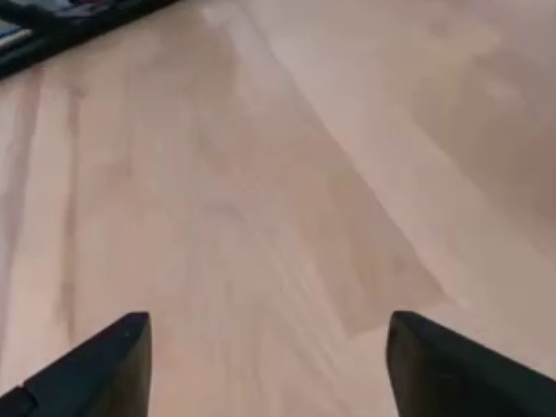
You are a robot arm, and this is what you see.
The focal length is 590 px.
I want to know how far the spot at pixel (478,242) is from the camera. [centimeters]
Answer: roughly 29.6 cm
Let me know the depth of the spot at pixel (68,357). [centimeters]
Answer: roughly 8.1 cm
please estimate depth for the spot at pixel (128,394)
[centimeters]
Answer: roughly 8.5 cm
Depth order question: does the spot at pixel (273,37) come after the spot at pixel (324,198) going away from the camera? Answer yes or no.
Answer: yes
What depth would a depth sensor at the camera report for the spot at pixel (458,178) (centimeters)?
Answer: roughly 33.5 cm
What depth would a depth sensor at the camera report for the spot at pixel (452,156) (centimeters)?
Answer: roughly 35.0 cm
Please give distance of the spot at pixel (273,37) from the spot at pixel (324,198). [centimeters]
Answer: roughly 25.3 cm
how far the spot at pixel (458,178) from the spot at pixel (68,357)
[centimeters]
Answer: roughly 28.6 cm
